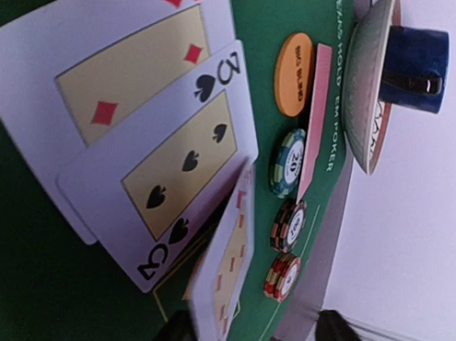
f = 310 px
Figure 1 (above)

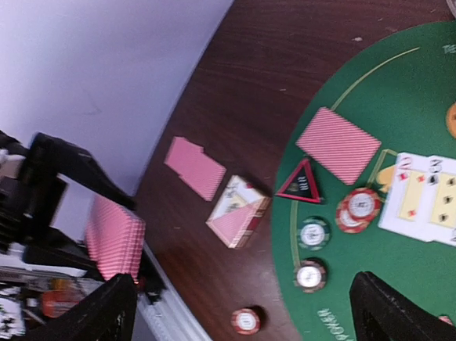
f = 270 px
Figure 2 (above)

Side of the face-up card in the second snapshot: right.
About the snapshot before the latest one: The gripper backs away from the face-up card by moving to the right.
